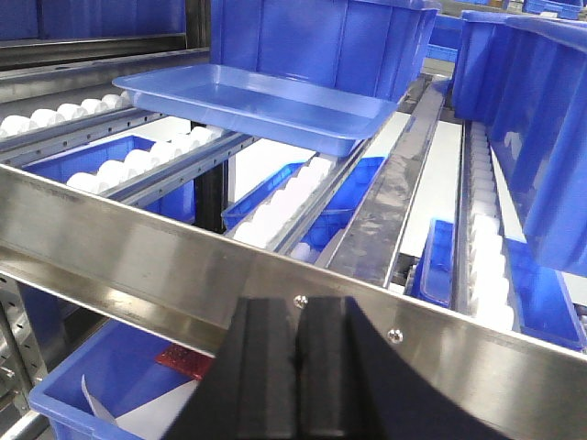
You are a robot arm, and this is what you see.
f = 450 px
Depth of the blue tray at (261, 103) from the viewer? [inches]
about 27.1 in
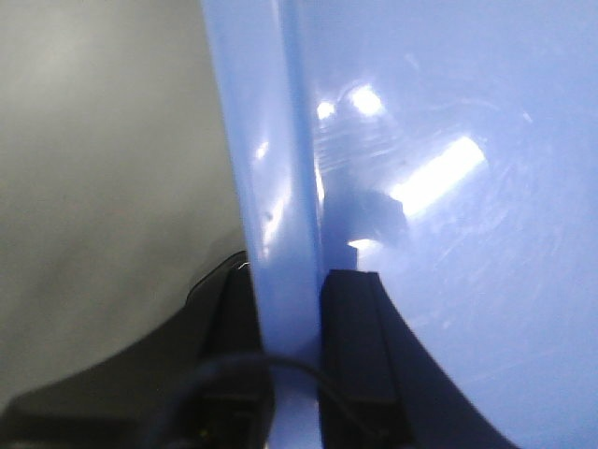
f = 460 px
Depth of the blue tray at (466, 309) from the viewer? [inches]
about 6.1 in
